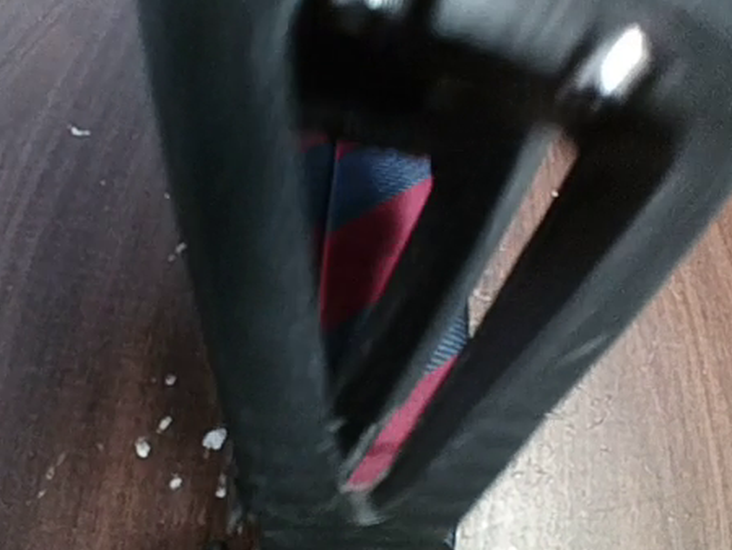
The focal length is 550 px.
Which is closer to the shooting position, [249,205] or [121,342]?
[249,205]

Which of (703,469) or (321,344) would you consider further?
(703,469)

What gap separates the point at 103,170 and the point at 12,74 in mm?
67

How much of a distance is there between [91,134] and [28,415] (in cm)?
8.6

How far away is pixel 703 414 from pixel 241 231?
0.145 meters

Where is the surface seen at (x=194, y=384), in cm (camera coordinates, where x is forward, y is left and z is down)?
(11.3, 3.7, 2.4)

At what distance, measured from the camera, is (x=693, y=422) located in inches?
5.10

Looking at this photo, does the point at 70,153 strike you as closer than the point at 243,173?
No

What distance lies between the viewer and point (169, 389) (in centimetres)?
11.1

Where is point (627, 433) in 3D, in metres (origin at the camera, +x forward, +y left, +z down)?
(0.124, -0.067, 0.039)

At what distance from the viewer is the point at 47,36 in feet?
0.550

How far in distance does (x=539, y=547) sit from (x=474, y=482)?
6.8cm

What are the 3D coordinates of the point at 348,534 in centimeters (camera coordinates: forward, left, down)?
(5.6, 0.2, 2.9)

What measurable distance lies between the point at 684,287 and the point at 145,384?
15.6 centimetres

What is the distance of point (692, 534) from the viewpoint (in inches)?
4.42

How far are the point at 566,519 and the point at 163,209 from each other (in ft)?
0.411

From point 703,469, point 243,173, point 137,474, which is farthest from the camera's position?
point 703,469

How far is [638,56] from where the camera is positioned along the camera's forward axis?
0.038 m

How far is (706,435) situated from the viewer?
12.8 cm

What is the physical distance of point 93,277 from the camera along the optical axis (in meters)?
0.122

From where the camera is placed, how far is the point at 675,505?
11.6 cm

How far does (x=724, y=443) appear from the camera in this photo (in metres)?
0.127

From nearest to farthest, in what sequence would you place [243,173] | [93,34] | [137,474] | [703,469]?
[243,173]
[137,474]
[703,469]
[93,34]
